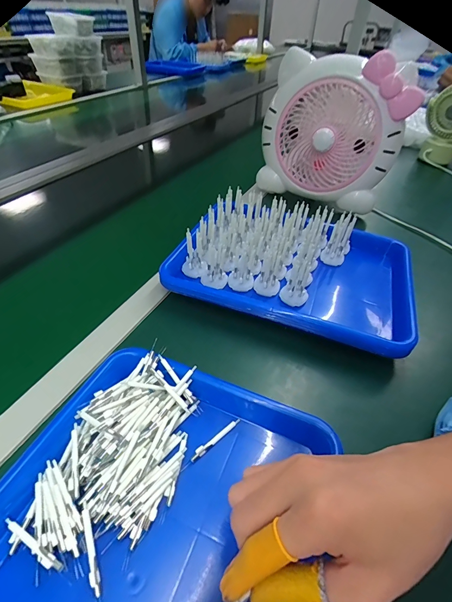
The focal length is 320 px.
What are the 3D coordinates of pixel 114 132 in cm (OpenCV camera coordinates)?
(-46.6, -70.4, 134.7)

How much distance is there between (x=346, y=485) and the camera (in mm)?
179

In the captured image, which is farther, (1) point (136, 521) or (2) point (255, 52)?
(2) point (255, 52)

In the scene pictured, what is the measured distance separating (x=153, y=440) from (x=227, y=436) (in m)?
0.071

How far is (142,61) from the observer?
1191 mm

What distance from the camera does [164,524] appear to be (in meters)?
0.255

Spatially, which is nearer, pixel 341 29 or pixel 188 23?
pixel 341 29

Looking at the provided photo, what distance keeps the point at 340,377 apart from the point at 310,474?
0.207 m

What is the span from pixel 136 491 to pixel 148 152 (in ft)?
4.729

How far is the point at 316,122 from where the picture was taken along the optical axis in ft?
1.885

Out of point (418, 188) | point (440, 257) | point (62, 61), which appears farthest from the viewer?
point (62, 61)

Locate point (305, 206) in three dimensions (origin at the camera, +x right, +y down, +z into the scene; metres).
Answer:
(0.121, -0.143, 0.490)

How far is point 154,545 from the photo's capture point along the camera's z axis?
0.245 m

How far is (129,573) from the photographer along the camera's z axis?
0.758 feet

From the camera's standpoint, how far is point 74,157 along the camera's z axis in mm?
1322

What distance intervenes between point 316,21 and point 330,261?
1.738m

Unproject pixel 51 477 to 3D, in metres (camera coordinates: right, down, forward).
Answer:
(-0.141, 0.143, 0.261)

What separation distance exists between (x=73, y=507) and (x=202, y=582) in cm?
11.1

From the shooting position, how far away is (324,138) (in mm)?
542

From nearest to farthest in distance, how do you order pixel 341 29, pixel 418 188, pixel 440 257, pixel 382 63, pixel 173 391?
pixel 173 391 → pixel 382 63 → pixel 440 257 → pixel 418 188 → pixel 341 29

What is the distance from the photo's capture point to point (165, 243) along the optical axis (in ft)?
2.550

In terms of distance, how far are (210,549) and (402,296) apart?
35.3 centimetres

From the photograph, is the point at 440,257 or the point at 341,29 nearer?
the point at 440,257
